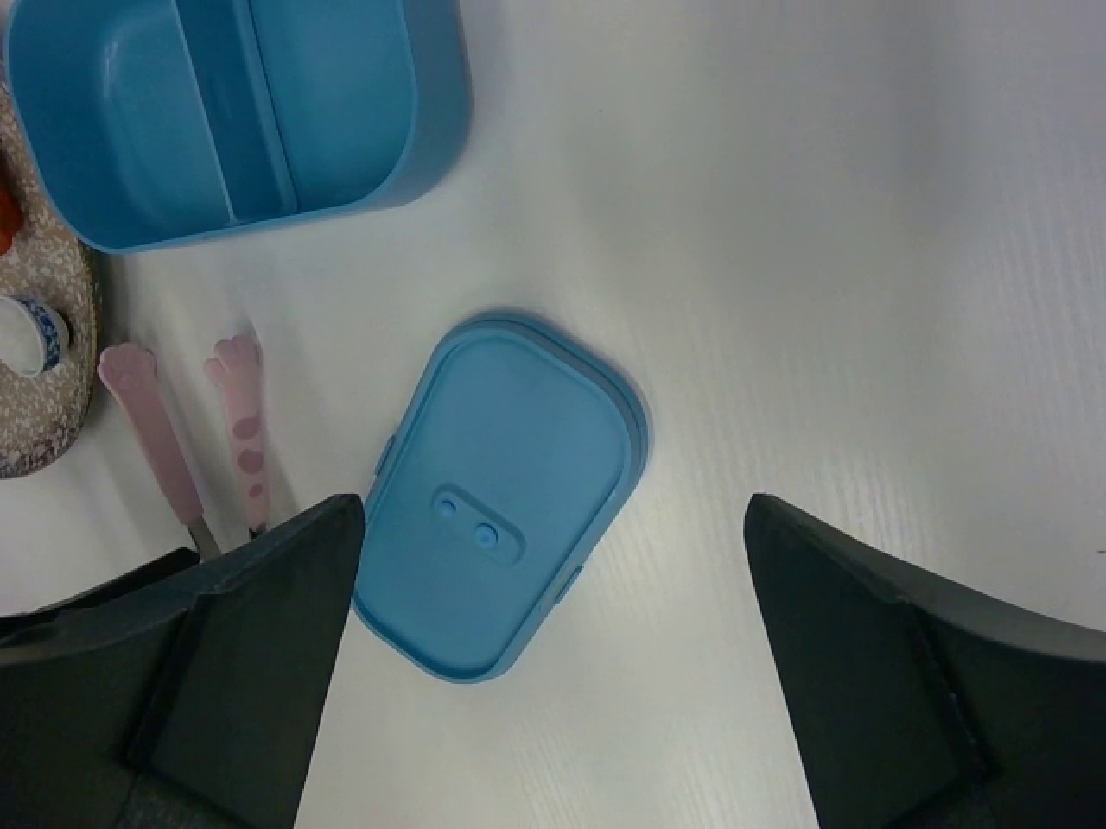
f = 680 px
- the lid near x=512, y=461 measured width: 3.9 inches.
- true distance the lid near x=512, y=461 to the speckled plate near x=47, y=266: 10.7 inches.
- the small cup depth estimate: 13.0 inches.
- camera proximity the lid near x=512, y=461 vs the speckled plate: The lid.
